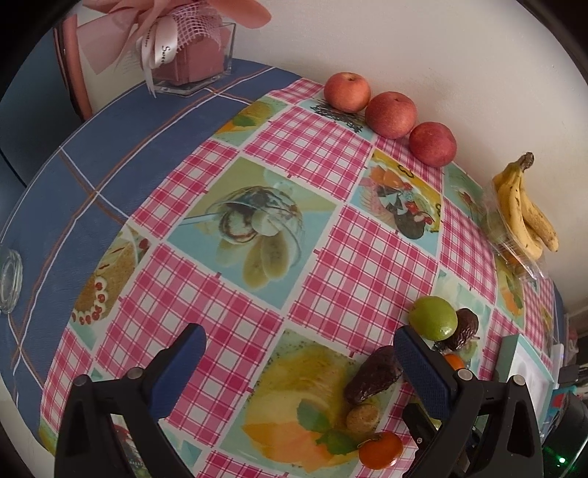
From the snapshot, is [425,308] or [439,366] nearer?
[439,366]

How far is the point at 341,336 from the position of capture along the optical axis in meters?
0.170

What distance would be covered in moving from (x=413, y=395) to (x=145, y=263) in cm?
26.4

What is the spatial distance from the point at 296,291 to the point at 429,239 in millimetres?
164

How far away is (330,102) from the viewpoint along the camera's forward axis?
28.0 cm

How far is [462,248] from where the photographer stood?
0.758ft

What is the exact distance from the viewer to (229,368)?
5.70 inches

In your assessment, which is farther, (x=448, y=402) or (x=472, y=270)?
(x=472, y=270)

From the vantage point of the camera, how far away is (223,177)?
0.661 feet

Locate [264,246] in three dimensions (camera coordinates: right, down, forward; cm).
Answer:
(-2.7, -1.0, 18.5)

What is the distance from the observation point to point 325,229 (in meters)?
0.202

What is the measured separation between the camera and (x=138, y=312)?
0.143m

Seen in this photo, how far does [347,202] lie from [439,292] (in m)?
0.137

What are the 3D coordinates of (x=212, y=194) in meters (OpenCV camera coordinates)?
(-0.078, -0.059, 0.193)

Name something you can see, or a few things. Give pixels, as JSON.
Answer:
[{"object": "pink gift box", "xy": [187, 52]}]

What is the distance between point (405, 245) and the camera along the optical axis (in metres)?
0.213

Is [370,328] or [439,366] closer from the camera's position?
[439,366]

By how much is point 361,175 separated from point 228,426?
27.0cm
